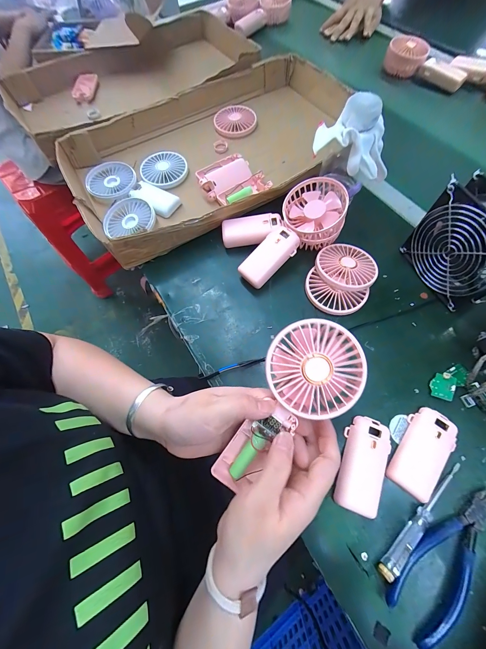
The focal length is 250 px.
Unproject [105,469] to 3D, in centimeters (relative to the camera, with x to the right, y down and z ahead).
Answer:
(-11.9, 12.5, 21.8)

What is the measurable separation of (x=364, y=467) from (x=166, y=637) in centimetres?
22.7

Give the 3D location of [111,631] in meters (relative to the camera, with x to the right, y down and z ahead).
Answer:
(-0.086, 0.201, 0.166)

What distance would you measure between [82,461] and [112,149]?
21.28 inches

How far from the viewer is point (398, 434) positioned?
29.3cm

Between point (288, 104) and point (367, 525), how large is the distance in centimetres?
73.9

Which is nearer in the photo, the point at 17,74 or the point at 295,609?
the point at 17,74

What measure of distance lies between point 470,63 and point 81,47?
2.777ft

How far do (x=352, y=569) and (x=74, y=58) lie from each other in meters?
0.997

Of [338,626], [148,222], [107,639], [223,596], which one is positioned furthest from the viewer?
[338,626]

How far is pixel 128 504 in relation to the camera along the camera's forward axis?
22.1 cm

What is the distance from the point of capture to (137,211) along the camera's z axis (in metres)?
0.434

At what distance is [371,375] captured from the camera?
12.63 inches

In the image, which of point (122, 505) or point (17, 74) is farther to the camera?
point (17, 74)

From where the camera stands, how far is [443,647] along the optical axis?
0.748ft

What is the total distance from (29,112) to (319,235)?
0.684m

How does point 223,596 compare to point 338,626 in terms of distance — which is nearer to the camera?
point 223,596

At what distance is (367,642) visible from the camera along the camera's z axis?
9.09 inches

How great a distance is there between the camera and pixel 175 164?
1.526 feet

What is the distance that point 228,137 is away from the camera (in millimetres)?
503

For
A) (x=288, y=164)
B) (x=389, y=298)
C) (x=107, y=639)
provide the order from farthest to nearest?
(x=288, y=164) → (x=389, y=298) → (x=107, y=639)

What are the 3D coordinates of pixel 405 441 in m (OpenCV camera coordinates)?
(0.185, 0.133, 0.287)

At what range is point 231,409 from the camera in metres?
0.228
